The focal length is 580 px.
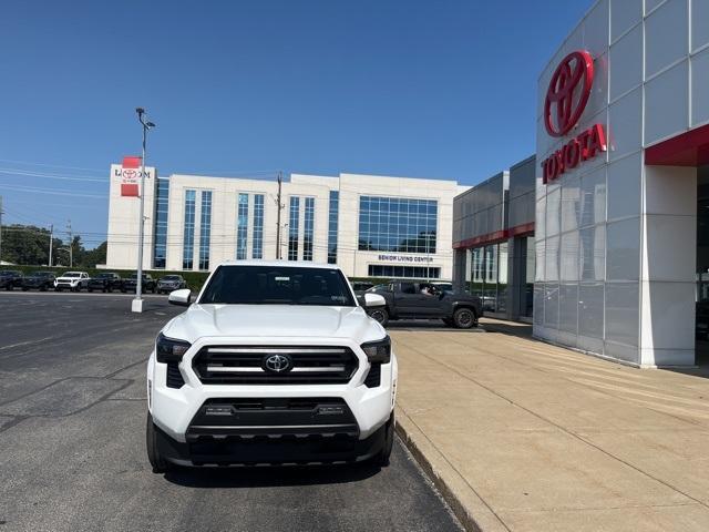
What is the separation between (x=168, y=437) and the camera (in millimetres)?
4160

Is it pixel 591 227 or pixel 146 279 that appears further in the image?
pixel 146 279

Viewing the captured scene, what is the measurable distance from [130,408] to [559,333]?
37.7 ft

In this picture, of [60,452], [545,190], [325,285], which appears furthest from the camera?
[545,190]

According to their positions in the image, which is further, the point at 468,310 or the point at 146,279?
the point at 146,279

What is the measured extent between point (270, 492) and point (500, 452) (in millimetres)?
2123

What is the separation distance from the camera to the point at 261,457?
13.3 feet

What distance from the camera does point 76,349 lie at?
12.2 meters

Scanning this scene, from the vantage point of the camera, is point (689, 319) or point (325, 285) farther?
point (689, 319)

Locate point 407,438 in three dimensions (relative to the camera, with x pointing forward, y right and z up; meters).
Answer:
(5.81, 0.53, -1.72)

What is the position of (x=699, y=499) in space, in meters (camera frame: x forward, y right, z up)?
(4.21, 2.50, -1.69)

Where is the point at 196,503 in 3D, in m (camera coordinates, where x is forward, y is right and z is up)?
(4.21, -1.14, -1.72)

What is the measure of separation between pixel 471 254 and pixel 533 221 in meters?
11.2

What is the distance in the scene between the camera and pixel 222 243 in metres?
75.1

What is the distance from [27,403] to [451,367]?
22.0ft

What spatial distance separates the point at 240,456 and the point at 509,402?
174 inches

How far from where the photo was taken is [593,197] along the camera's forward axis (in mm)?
13281

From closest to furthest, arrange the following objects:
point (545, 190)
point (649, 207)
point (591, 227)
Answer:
point (649, 207), point (591, 227), point (545, 190)

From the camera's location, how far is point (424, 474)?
16.3 ft

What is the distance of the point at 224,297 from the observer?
5.88 m

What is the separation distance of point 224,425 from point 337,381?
847mm

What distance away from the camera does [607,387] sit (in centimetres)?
887

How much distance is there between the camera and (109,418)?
6594mm
